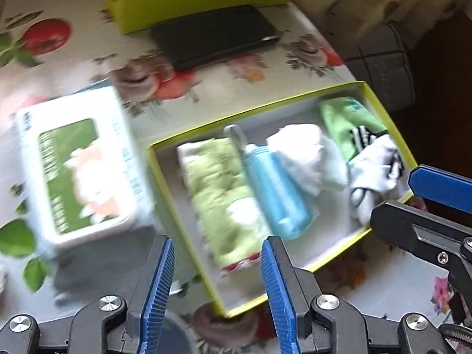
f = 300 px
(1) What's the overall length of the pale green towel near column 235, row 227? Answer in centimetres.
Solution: roughly 10.2 cm
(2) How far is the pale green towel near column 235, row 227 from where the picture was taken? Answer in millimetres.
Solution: roughly 227 mm
